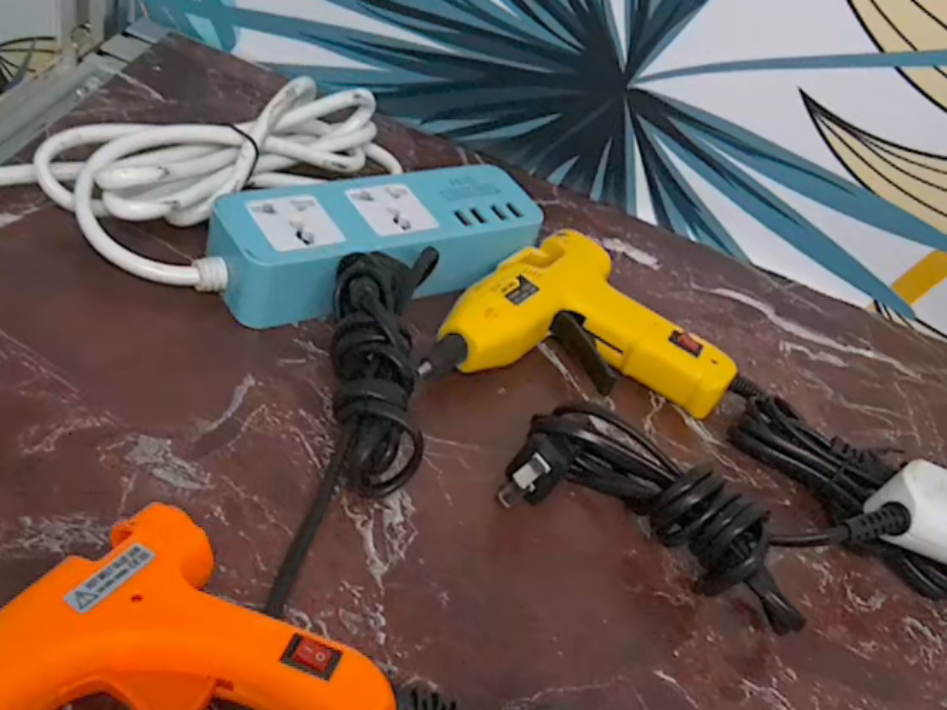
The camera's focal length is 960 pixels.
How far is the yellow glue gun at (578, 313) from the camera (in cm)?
45.3
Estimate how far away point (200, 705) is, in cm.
26.9
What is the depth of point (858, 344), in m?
0.522
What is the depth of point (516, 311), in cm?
41.5
